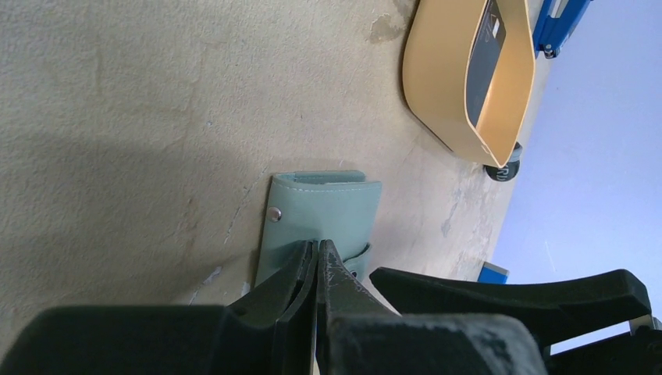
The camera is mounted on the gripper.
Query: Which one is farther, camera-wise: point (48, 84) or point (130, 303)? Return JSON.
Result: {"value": "point (130, 303)"}
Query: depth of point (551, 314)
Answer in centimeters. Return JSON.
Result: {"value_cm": 14.7}
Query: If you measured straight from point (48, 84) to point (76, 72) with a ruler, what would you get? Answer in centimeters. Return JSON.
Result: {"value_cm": 0.7}
